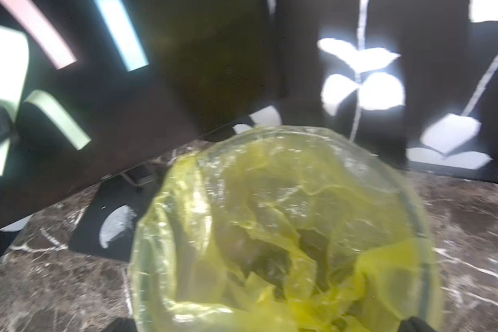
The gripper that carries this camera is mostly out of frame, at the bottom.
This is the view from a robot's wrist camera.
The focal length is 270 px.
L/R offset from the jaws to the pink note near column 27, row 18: Left: 9 in.
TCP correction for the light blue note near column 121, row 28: Left: 6 in / up: 4 in.
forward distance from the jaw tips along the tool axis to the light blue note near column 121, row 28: 10 in.
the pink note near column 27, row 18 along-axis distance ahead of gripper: 9 in.
